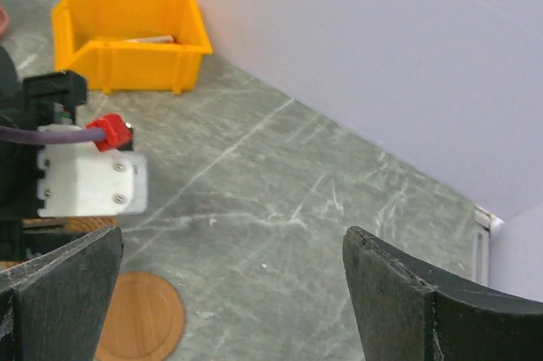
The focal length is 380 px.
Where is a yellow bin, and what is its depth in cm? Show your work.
Position in the image: (109, 13)
Edges: (53, 31), (212, 49)
Size in pixels = sqrt((212 - 53)^2 + (49 - 31)^2) = 160 px
Actual size: about 19.6 cm
Distance from the camera = focal length * actual size / size in pixels = 380 * 19.6 / 160 = 46.6 cm
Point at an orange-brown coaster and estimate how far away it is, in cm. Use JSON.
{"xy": [145, 320], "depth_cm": 35.5}
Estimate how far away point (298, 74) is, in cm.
55.5
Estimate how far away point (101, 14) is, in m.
0.496
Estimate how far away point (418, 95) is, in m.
0.504
